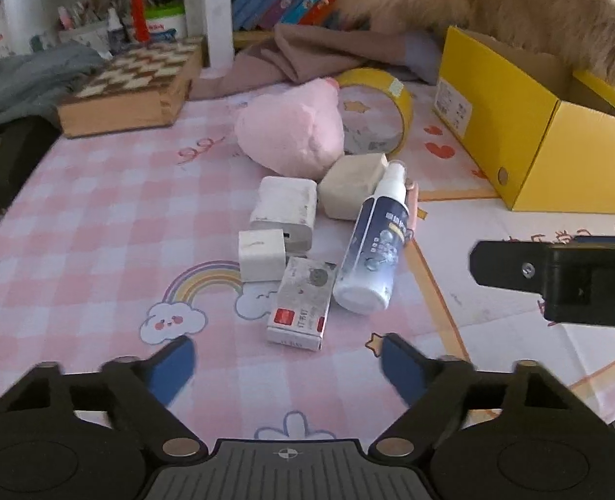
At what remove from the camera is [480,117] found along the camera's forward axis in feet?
1.115

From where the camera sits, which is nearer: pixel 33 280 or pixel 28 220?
pixel 33 280

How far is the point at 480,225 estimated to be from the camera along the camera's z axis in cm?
29.0

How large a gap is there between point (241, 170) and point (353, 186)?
114 millimetres

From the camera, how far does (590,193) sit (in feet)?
0.971

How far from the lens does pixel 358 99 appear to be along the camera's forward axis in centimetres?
45.3

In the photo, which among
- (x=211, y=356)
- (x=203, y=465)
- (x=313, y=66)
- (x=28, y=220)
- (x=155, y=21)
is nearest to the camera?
(x=203, y=465)

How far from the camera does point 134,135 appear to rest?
37.0cm

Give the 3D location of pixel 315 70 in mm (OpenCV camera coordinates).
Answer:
(14, -255, 477)

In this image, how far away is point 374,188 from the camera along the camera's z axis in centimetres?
26.4

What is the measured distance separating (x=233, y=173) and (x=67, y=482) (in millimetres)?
299

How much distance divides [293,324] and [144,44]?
59.2cm

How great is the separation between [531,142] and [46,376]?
1.144 feet

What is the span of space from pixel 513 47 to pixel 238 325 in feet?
1.576

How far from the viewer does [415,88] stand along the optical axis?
50.5cm

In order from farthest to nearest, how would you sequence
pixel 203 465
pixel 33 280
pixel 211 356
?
pixel 33 280 > pixel 211 356 > pixel 203 465

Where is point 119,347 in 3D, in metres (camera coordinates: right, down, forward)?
(-0.112, 0.059, 0.193)

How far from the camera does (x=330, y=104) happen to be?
277 mm

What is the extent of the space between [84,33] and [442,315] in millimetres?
799

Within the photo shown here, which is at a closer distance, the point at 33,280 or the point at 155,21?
the point at 33,280

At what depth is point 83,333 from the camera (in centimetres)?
19.6

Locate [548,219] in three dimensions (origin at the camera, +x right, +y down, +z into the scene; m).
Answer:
(0.240, -0.030, 0.304)

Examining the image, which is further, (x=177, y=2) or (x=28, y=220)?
(x=177, y=2)
